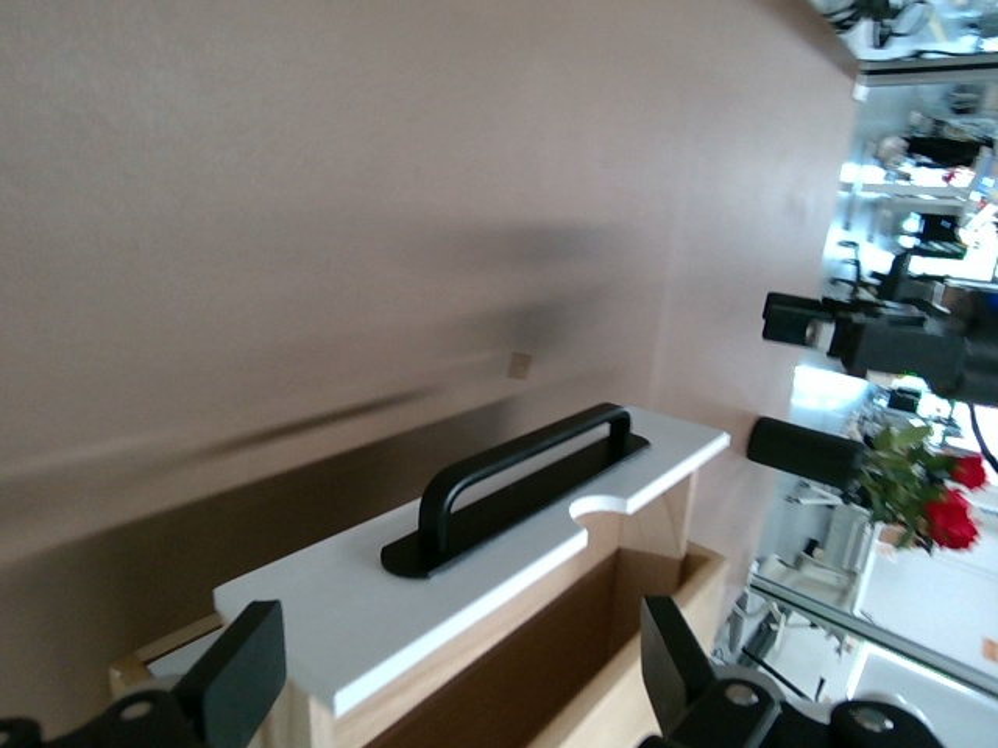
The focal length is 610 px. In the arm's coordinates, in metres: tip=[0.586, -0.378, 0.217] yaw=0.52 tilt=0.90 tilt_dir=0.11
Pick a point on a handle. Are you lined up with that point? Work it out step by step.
Handle: pixel (513, 483)
Where the gripper would land if lowered straight down: (139, 393)
Gap right in the picture ≈ 0.128 m
Gap up in the picture ≈ -0.061 m
Picture right, in the arm's axes = (cos(yaw), sin(yaw)) = (cos(0.52), sin(0.52)) = (0.868, 0.497)
Picture up, in the arm's axes = (-sin(yaw), cos(yaw)) = (-0.497, 0.868)
Move = gap right × picture right + gap up × picture up = 0.128 × (0.868, 0.497) + (-0.061) × (-0.497, 0.868) = (0.141, 0.011) m
Target = tip + move = (0.586, -0.378) + (0.141, 0.011) = (0.727, -0.367) m
Distance to move = √(0.141² + 0.011²) = 0.141 m
Lined up (within 0.02 m)? 0.141 ≥ 0.02, so no
